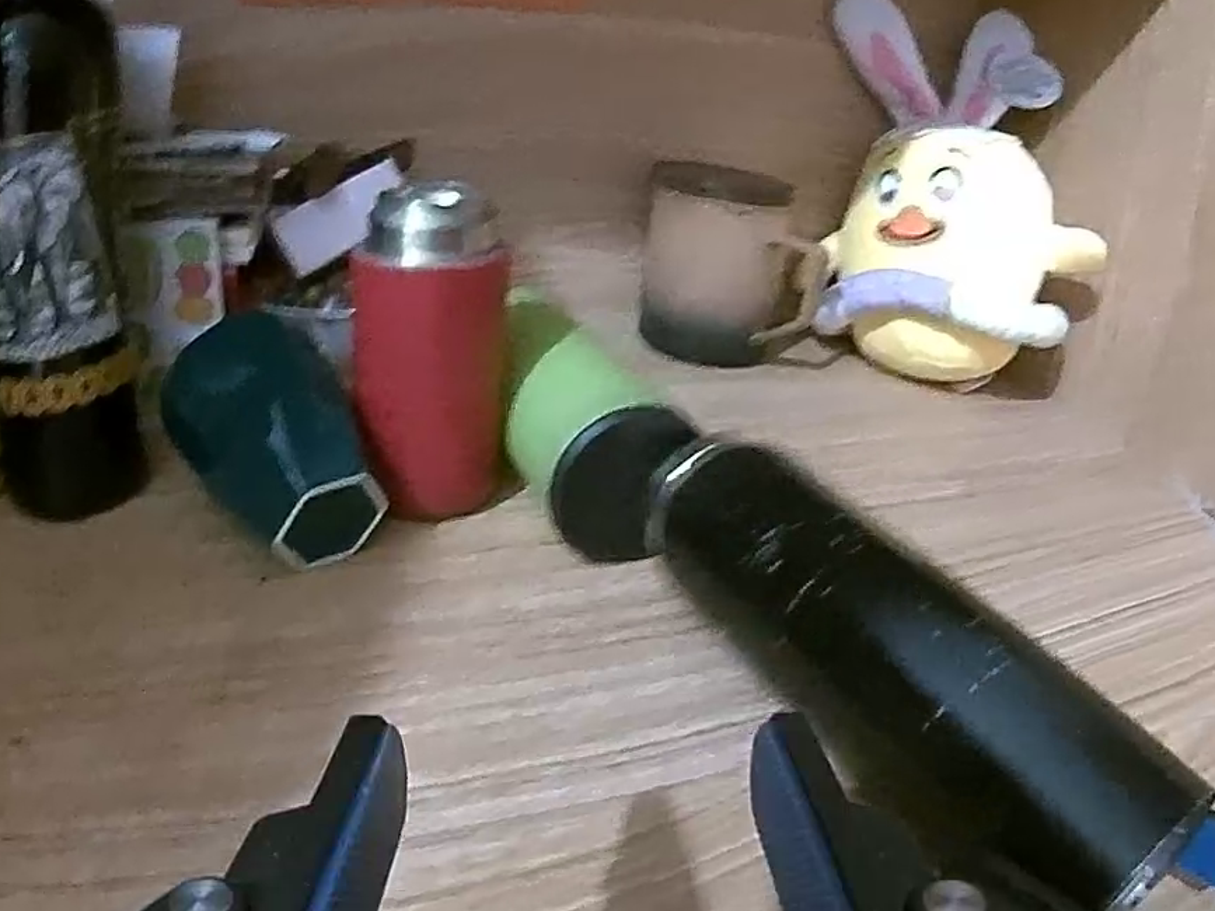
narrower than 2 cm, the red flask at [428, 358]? No.
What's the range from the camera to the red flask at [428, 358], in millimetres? 314 mm.
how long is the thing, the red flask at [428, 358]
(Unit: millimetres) 136 mm.
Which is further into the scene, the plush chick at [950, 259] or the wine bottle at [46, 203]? The plush chick.
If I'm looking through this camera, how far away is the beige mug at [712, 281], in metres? 0.501 m.
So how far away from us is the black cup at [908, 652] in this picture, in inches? 8.3 in.
